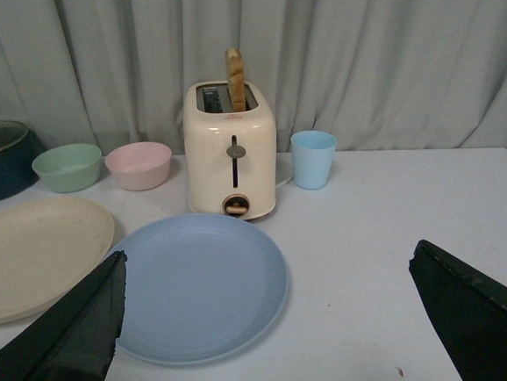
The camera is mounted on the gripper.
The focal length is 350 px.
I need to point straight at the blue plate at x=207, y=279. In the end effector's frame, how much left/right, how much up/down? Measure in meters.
0.033 m to the left, 0.260 m down
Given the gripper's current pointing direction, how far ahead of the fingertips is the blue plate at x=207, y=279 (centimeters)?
23.4 cm
